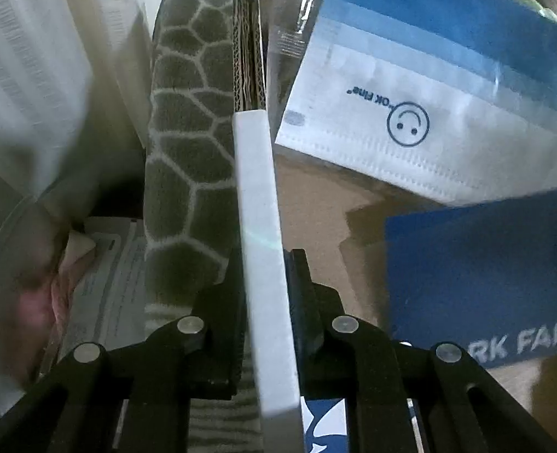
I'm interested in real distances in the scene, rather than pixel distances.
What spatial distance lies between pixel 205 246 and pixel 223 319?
2.24 inches

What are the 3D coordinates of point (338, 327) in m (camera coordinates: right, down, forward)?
(0.015, 0.025, 0.080)

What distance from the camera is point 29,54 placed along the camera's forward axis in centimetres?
18.4

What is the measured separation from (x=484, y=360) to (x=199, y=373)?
0.433 feet

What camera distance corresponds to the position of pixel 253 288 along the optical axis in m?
0.077

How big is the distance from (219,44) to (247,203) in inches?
4.90

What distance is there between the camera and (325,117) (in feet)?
0.488

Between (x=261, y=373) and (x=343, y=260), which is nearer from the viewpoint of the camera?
(x=261, y=373)

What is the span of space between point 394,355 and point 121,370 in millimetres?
62

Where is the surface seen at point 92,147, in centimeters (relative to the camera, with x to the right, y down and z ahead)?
(-21.8, -8.7, 34.4)

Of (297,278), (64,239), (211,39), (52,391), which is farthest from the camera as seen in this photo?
(64,239)

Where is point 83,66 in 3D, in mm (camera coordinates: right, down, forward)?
(-185, -145, 252)

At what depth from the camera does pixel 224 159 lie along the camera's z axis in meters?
0.146

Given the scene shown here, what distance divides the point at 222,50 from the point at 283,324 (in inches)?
5.81

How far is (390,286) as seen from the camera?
14.2 centimetres

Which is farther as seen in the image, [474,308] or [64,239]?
[64,239]

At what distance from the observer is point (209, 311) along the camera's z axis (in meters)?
0.087

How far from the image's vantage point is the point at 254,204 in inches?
3.24

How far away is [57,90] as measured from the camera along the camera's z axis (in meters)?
0.240

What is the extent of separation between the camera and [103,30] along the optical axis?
0.214m

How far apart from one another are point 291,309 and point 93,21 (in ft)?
0.886

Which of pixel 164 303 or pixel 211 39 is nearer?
pixel 164 303

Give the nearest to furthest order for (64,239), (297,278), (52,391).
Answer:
(52,391) < (297,278) < (64,239)
